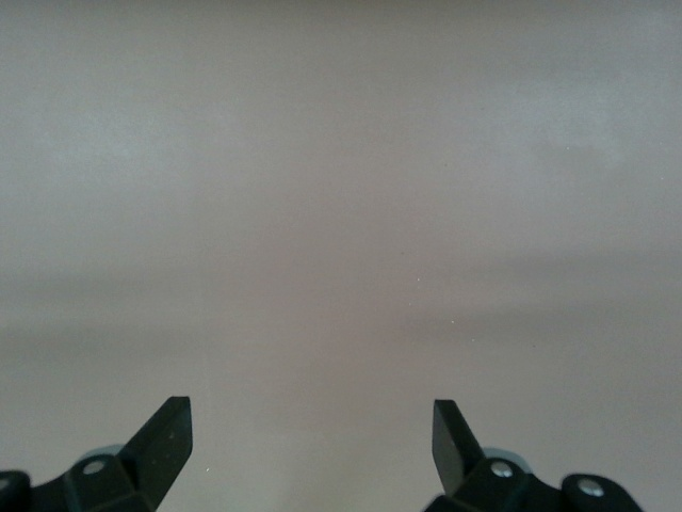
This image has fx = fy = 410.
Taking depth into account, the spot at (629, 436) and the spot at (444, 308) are 0.355 m apart.
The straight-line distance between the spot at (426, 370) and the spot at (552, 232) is 0.261 m.
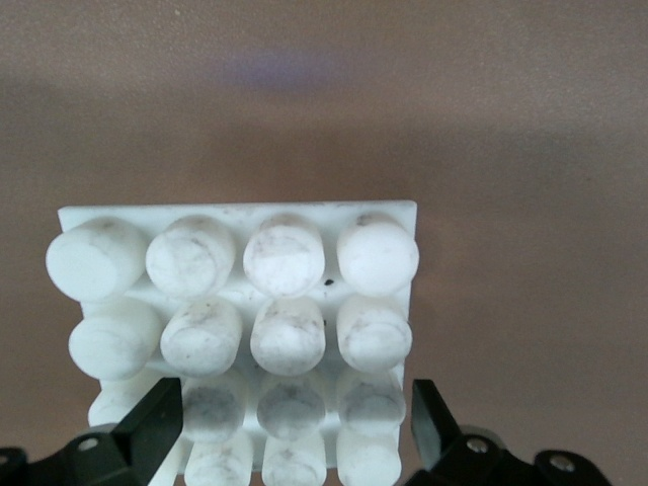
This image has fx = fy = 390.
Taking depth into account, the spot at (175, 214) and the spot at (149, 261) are 0.021 m apart.
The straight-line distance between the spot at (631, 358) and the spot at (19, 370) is 0.267 m.
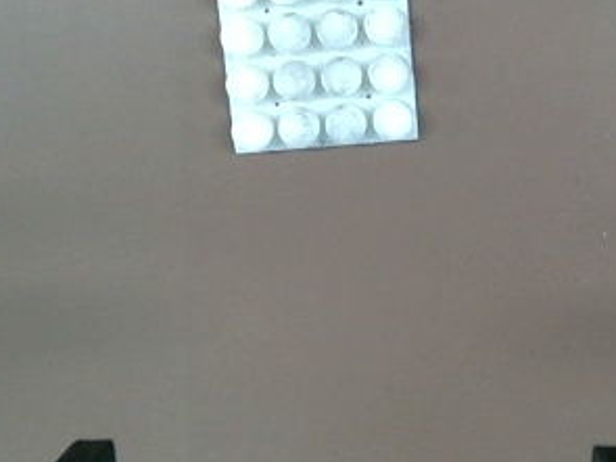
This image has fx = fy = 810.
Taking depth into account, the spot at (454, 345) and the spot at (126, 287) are 0.241 m apart.
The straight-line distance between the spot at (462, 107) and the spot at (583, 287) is 0.156 m.
